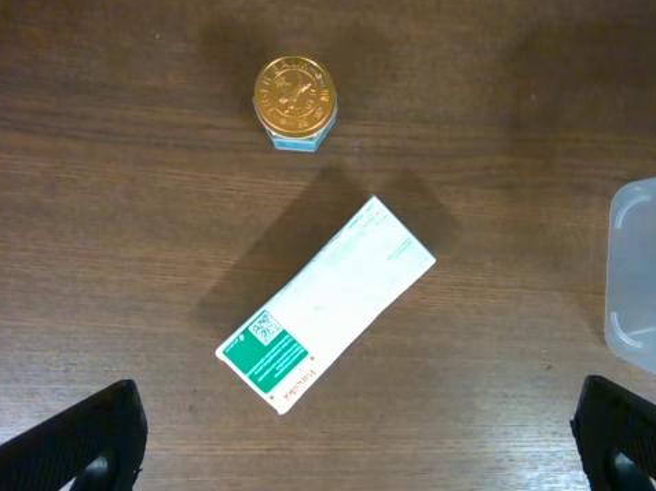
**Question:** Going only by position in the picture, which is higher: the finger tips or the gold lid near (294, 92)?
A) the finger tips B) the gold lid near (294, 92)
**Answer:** B) the gold lid near (294, 92)

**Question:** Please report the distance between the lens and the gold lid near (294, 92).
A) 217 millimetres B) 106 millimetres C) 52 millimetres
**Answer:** A) 217 millimetres

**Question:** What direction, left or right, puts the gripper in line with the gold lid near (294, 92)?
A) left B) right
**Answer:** A) left

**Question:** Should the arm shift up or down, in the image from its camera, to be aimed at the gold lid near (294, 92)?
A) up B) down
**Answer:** A) up

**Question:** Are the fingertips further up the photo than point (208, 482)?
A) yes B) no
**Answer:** A) yes

